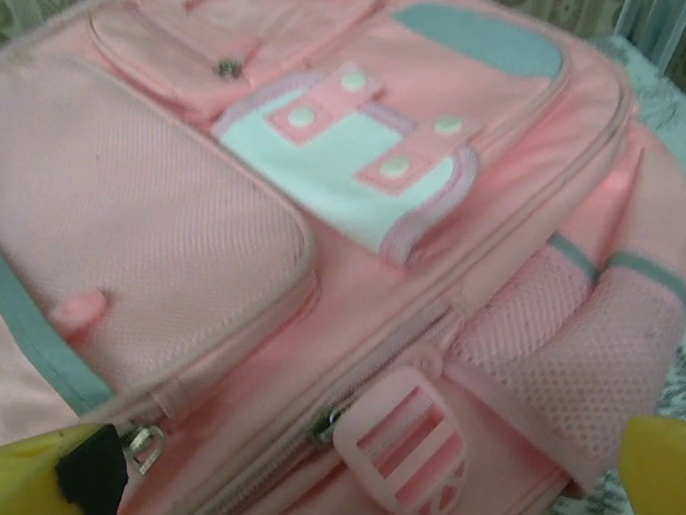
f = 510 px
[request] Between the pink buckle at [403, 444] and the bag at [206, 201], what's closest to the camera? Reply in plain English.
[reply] The pink buckle at [403, 444] and the bag at [206, 201] differ in depth, and the closer of them is the pink buckle.
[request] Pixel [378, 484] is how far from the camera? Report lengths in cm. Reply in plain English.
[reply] The image puts pixel [378, 484] at a depth of 13 cm.
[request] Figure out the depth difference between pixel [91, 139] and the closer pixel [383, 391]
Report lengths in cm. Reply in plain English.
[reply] Taking pixel [383, 391] as the reference, pixel [91, 139] is farther away by 8 cm.
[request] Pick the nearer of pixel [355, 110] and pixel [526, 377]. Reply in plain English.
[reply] Looking at pixel [355, 110] and pixel [526, 377], the camera sits closer to pixel [526, 377].
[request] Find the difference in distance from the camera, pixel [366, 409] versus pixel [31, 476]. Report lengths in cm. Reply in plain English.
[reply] Measured from the camera, pixel [366, 409] sits behind pixel [31, 476] by 7 cm.
